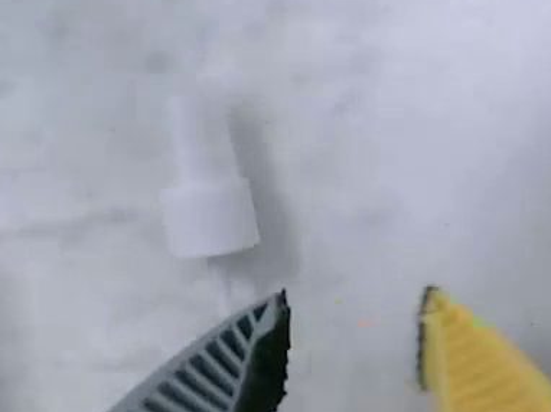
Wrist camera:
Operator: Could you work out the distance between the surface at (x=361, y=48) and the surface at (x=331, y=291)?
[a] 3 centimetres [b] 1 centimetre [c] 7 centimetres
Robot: c
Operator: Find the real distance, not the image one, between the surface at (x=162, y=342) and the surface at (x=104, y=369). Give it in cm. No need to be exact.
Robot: 2 centimetres
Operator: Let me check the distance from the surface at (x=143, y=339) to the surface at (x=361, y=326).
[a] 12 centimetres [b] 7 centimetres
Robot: b
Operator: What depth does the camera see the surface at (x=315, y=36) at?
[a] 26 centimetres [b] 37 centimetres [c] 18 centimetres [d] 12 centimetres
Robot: c
